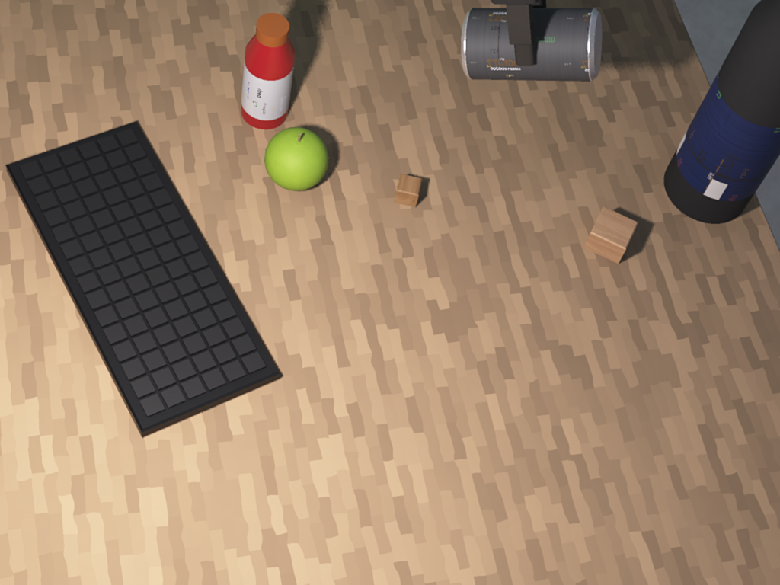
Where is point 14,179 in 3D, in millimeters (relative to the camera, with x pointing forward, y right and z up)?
(1224, -344, 104)

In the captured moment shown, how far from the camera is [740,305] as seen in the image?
1285 mm

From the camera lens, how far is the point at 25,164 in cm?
123.0

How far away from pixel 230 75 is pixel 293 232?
0.641 feet

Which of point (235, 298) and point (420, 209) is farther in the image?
point (420, 209)

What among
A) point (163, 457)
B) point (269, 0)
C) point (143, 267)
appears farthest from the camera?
point (269, 0)

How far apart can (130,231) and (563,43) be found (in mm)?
425

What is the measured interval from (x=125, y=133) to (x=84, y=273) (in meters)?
0.158

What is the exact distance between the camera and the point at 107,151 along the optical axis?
1252 millimetres

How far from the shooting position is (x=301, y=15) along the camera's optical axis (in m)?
1.395

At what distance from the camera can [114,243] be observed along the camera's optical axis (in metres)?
1.204

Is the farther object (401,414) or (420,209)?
(420,209)

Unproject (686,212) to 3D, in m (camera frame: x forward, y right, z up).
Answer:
(1.330, 0.295, 0.079)

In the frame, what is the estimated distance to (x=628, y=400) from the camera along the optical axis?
121.3 cm

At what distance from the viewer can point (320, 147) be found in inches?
49.15

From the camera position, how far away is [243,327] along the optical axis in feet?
3.854

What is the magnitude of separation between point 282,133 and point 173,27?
205 millimetres

